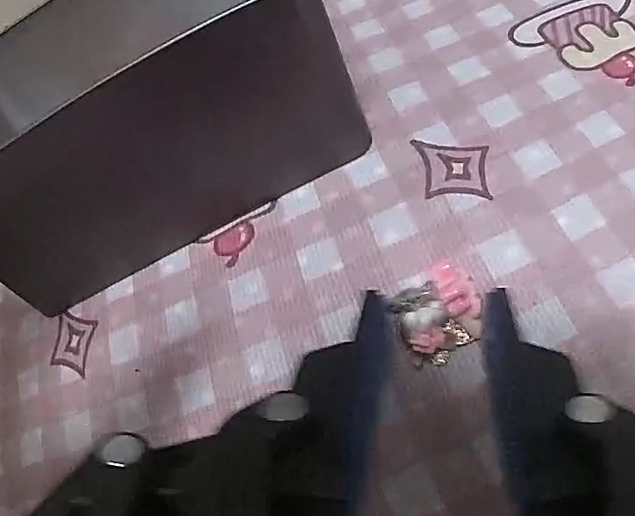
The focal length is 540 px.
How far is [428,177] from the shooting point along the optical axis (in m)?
0.164

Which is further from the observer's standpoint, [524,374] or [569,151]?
[569,151]

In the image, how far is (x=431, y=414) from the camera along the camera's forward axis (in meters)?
0.129

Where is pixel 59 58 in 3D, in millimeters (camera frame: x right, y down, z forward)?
(-117, -79, 207)

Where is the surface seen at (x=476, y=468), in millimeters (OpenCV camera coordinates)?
(35, 51, 118)

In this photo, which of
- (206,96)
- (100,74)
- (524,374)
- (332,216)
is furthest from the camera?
(100,74)

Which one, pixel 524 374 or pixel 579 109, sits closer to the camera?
pixel 524 374

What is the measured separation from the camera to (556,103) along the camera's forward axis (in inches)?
6.33

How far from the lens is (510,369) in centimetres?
9.0

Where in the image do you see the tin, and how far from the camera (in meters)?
[155, 127], 0.145 meters

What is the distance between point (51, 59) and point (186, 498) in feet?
0.663

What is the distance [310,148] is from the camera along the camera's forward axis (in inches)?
6.65

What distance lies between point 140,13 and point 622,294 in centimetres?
20.7

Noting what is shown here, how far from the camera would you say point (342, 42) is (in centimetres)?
21.3

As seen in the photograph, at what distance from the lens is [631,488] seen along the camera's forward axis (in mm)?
59

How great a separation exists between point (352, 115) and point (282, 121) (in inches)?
0.89

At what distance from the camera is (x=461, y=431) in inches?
4.88

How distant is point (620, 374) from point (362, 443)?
0.072 meters
